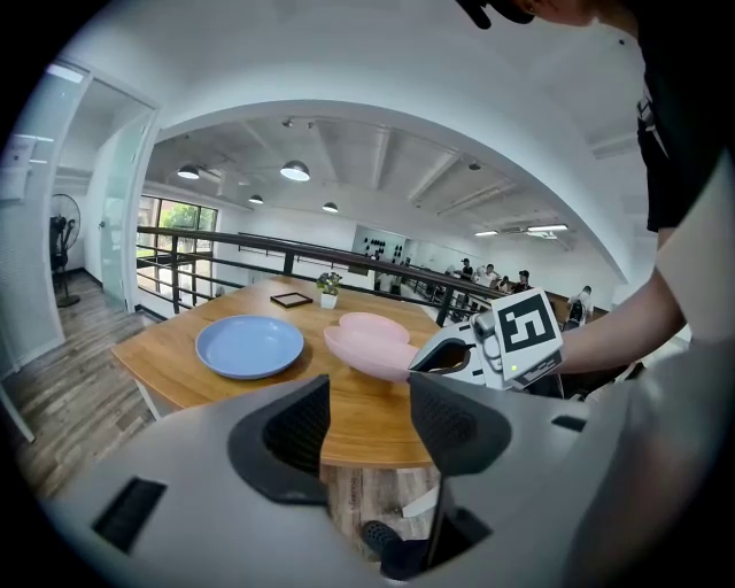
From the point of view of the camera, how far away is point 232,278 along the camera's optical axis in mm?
4782

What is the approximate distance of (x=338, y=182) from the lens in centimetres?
516.6

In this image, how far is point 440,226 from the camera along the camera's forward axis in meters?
6.042

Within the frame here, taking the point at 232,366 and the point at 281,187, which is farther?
the point at 281,187

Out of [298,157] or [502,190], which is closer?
[502,190]

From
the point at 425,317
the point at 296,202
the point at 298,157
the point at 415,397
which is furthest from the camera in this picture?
the point at 296,202

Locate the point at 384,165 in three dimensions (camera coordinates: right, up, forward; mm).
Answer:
(425, 3549, 4141)

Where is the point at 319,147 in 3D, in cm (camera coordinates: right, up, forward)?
(-117.7, 353.9, 336.0)

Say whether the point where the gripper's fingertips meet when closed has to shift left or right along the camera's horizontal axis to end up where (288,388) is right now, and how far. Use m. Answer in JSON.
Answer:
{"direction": "left", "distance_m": 0.043}

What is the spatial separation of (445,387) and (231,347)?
1.477ft

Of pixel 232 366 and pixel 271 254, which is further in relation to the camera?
pixel 271 254

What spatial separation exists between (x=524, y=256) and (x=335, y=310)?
21.105ft

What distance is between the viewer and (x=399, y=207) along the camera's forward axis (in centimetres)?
576.5

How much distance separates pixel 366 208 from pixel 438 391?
6.439m

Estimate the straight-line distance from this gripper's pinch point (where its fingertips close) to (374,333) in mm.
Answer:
511

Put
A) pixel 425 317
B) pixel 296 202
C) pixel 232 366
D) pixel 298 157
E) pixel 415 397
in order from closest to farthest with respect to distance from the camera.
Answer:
pixel 415 397 → pixel 232 366 → pixel 425 317 → pixel 298 157 → pixel 296 202

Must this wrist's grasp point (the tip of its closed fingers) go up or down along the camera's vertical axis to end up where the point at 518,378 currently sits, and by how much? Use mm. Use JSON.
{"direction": "down", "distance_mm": 29}

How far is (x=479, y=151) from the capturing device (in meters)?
1.073

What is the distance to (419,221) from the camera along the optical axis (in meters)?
5.956

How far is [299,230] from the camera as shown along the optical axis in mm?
5851

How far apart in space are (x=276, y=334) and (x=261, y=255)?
6509 mm

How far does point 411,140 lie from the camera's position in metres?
2.891

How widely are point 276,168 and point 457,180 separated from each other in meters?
5.226

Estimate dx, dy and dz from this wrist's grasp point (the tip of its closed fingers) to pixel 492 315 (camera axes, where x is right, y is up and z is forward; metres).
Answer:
(0.137, 0.028, 0.069)

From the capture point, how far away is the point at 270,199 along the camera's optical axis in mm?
5393

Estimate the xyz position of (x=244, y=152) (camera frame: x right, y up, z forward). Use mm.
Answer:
(-3318, 3791, 3232)

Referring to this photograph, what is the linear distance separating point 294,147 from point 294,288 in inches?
179.80
